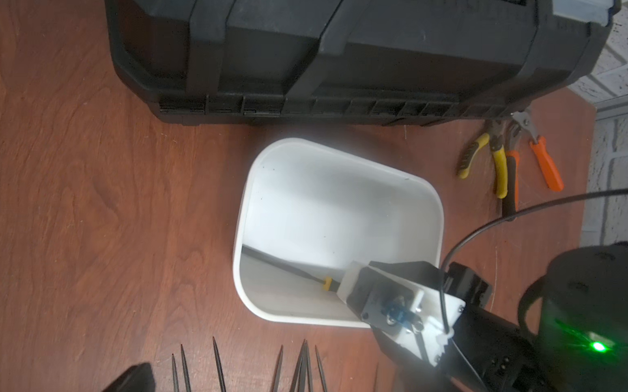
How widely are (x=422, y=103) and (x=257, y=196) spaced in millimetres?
185

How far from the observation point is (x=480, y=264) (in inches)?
18.87

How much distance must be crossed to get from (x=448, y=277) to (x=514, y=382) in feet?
0.25

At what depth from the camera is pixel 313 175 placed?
1.105 ft

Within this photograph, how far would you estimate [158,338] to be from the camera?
10.02 inches

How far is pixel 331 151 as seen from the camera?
0.911 ft

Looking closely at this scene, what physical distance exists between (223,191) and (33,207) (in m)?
0.17

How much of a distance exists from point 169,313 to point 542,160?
2.118 feet

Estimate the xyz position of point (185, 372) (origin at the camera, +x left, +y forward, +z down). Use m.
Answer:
(0.136, 0.262, 0.174)

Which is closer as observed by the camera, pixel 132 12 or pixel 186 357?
pixel 132 12

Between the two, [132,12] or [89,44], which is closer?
[132,12]

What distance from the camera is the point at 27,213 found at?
21.2 centimetres

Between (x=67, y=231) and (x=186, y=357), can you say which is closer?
(x=67, y=231)

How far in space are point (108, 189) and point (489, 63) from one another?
34.2cm

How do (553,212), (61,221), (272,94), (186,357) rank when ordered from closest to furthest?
(272,94)
(61,221)
(186,357)
(553,212)

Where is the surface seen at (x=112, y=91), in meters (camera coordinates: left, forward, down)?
(0.195, 0.250, -0.095)

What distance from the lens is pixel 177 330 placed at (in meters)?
0.26

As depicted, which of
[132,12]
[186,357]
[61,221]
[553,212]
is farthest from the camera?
[553,212]

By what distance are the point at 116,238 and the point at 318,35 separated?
24.4 cm

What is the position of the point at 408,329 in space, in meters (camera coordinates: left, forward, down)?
(-0.069, 0.207, 0.094)

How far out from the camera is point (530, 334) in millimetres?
206

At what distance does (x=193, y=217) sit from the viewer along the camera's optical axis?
277mm

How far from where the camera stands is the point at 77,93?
9.28 inches
